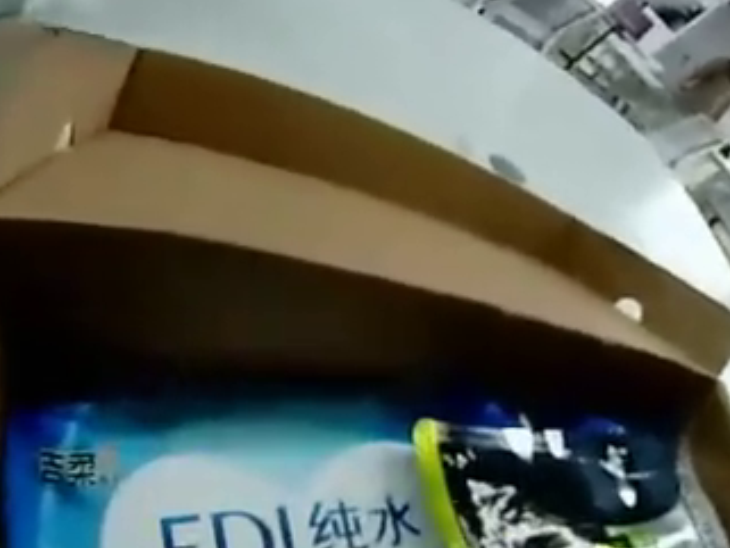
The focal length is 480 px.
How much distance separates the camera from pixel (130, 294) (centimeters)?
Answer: 10
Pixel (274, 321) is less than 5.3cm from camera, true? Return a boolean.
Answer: false
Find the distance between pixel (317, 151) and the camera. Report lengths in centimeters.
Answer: 25
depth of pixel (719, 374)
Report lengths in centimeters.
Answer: 19
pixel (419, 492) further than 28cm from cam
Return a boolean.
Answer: false
